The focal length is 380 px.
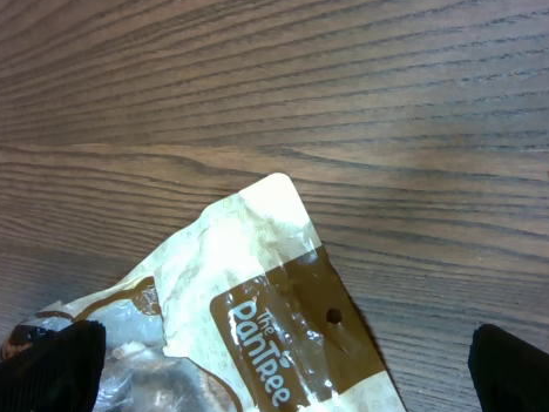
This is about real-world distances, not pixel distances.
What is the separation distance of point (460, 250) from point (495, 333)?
0.305 ft

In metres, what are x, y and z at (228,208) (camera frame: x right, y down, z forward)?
(-0.025, 0.001, 0.209)

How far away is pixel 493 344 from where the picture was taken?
0.273ft

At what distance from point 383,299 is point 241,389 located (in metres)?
0.08

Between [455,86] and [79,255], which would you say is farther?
[79,255]

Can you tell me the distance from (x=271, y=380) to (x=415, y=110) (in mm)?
146

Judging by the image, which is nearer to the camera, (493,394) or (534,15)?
(493,394)

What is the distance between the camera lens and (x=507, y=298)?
0.537 ft

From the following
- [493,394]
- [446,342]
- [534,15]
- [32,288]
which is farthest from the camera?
[32,288]

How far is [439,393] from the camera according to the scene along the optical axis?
18.0 centimetres

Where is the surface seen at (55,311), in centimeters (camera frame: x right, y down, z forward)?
(-14.1, 6.8, 25.1)

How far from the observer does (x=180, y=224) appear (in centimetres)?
22.7

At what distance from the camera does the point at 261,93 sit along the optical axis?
197 mm

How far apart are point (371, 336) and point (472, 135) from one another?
0.352 ft

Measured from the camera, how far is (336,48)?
179 mm

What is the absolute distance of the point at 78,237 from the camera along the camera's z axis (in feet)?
0.86

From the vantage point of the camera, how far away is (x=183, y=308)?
206mm

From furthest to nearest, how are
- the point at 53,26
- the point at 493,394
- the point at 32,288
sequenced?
the point at 32,288
the point at 53,26
the point at 493,394

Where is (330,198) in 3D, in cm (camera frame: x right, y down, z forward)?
(2.8, -0.4, 19.0)

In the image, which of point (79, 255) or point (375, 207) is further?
point (79, 255)

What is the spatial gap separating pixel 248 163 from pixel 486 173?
0.377 ft

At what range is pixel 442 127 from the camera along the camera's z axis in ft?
0.54

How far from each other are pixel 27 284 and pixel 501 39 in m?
0.33
